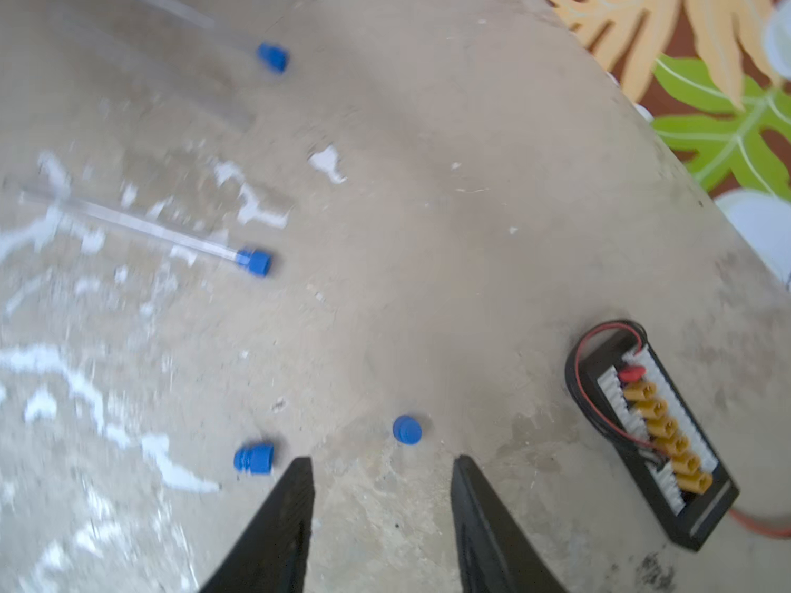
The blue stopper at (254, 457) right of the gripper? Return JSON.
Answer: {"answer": false}
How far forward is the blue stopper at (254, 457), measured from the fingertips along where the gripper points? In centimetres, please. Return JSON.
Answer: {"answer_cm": 8.1}
